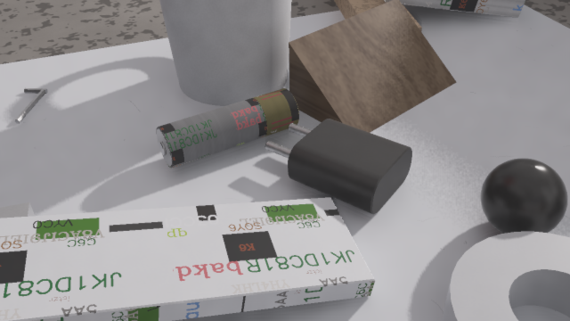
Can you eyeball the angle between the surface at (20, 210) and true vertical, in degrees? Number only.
90
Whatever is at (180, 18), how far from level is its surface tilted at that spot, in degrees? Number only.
86
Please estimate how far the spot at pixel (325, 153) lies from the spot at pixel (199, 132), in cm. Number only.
6.2
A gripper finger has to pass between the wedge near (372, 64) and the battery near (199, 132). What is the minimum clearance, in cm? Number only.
1.1
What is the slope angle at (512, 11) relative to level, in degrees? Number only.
90
